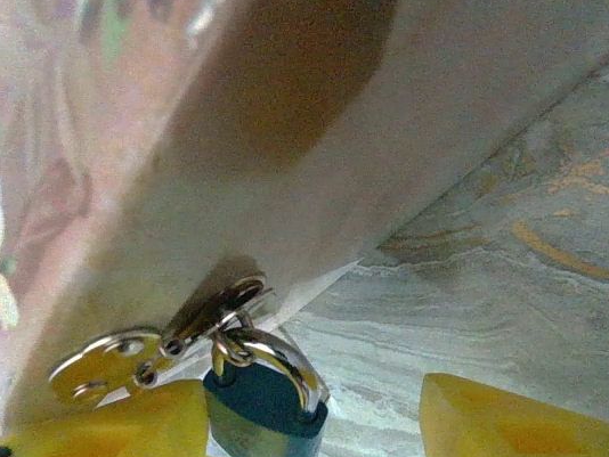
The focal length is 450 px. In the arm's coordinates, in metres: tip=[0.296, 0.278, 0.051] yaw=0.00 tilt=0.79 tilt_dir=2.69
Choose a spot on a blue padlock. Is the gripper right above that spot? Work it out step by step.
Blue padlock: pixel (266, 418)
Going straight down, the gripper lands at: (314, 399)
Gap right in the picture ≈ -0.003 m
Gap up in the picture ≈ -0.001 m
Picture right, in the arm's axes = (cos(yaw), sin(yaw)) = (cos(0.00), sin(0.00)) = (1.000, 0.000)
Picture up, in the arm's axes = (-sin(yaw), cos(yaw)) = (0.000, 1.000)
Move = gap right × picture right + gap up × picture up = -0.003 × (1.000, 0.000) + (-0.001) × (0.000, 1.000) = (-0.003, -0.001) m
Goal = tip + move = (0.296, 0.278) + (-0.003, -0.001) = (0.293, 0.277) m
Distance to move = √((-0.003)² + (-0.001)²) = 0.003 m
Lined up (within 0.02 m)? 0.003 < 0.02, so yes
